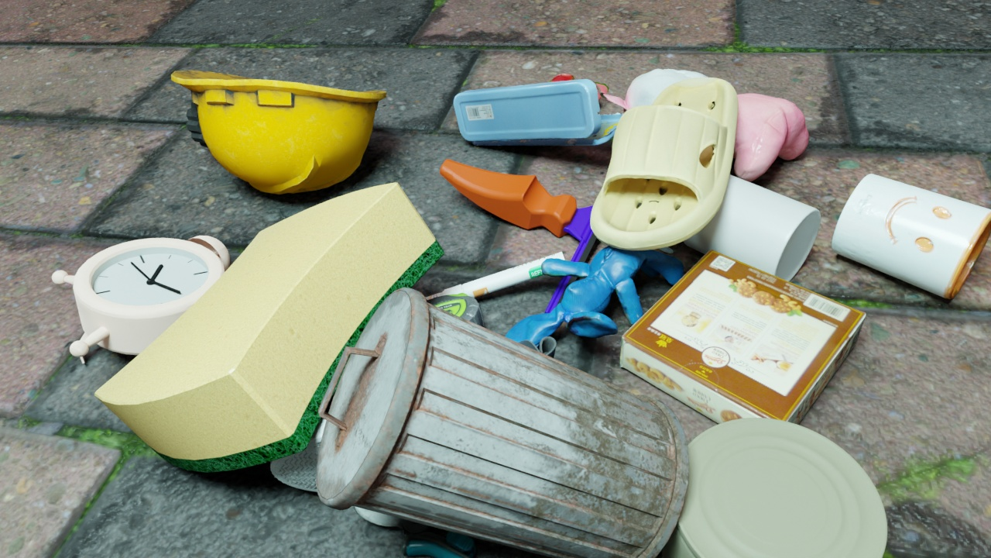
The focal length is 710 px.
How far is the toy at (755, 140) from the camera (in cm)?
80.8
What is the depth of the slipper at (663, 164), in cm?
66.3
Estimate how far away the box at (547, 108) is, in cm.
83.3
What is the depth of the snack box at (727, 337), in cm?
59.4
